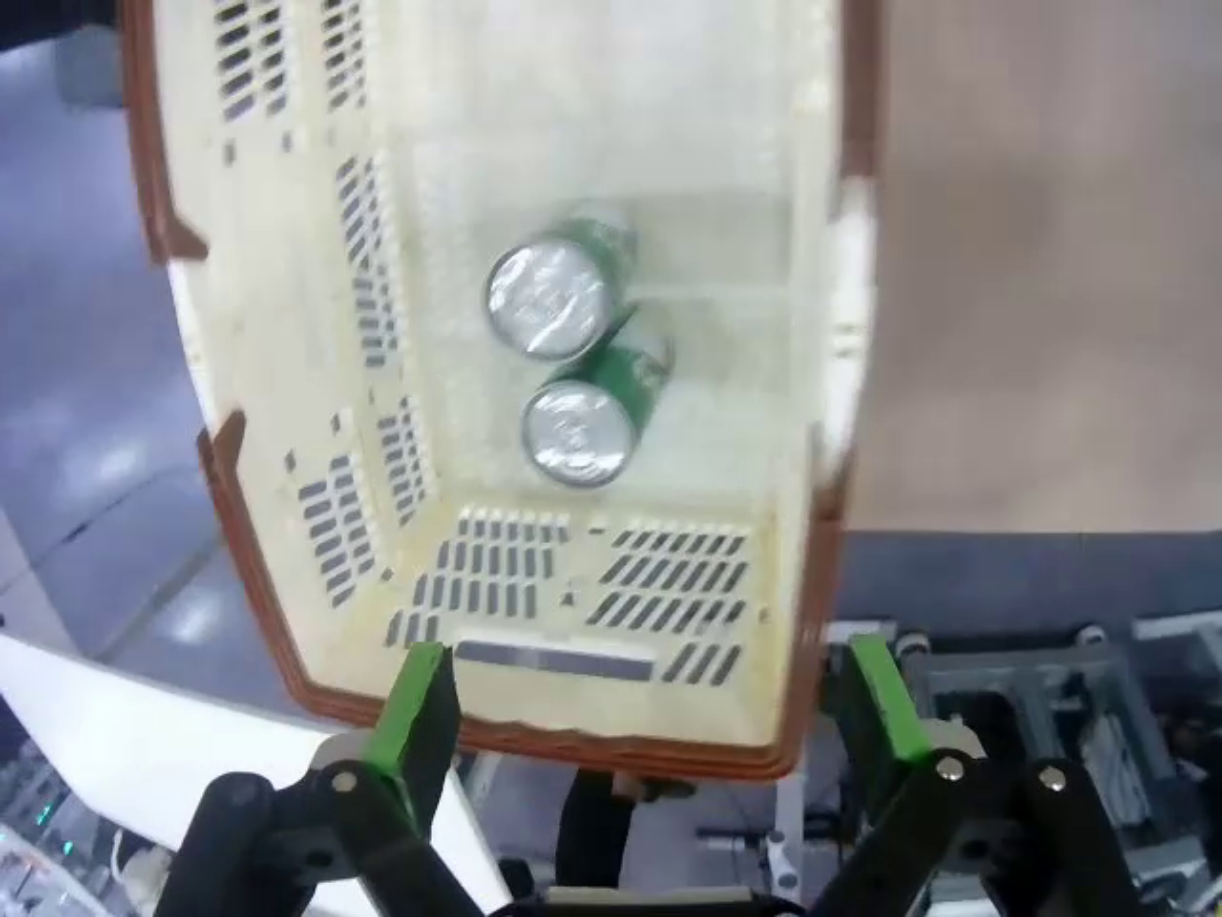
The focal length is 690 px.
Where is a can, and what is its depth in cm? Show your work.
Pixel: (558, 287)
Endpoints: (536, 236), (598, 339)
Apparent size = sqrt((598 - 536)^2 + (339 - 236)^2) = 120 px
Physical size: about 4.8 cm
Distance = focal length * physical size / apparent size = 690 * 4.8 / 120 = 27.6 cm
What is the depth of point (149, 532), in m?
1.890
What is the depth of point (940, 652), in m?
1.533
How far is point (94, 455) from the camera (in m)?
1.801
